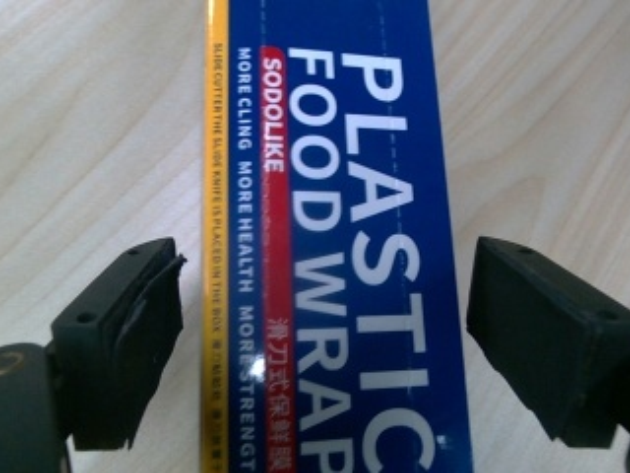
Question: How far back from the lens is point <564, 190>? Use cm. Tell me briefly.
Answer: Somewhere near 15.8 centimetres.

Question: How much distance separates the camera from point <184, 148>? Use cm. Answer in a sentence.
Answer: It's 13.3 centimetres away.

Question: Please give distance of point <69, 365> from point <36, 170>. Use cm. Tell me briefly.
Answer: ~8.9 centimetres

